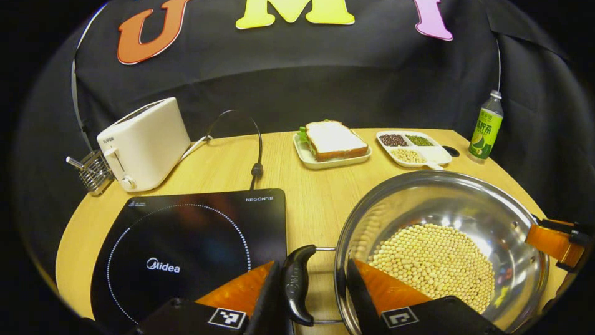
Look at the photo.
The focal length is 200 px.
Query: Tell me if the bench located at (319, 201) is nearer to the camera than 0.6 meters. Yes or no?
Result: Yes
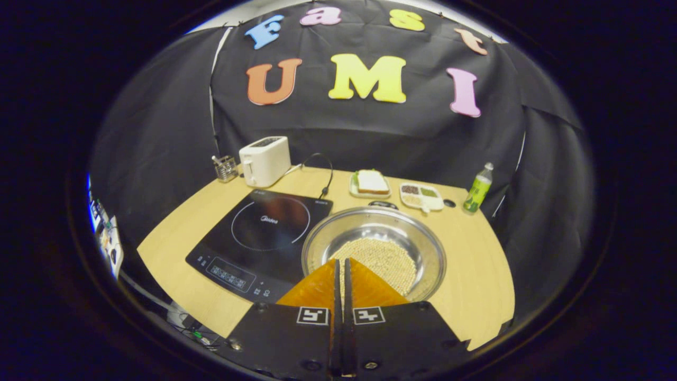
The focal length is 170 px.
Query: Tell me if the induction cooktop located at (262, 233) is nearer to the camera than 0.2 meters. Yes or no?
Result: No
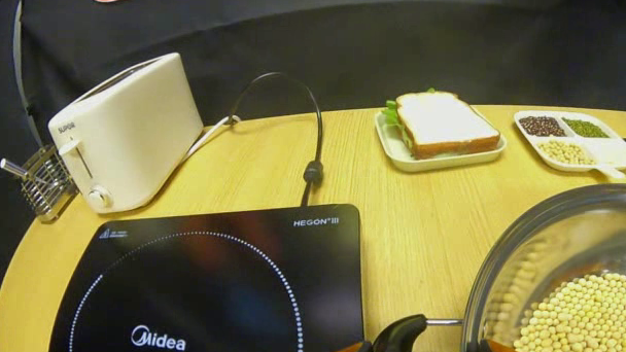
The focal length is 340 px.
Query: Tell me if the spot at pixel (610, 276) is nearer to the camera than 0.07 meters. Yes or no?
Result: No
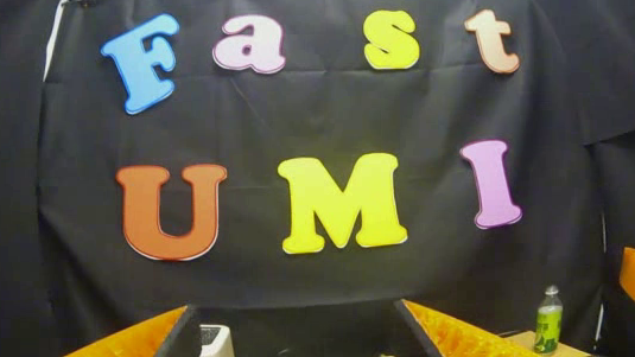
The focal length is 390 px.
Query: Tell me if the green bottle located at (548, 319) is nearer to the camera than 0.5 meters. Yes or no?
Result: No
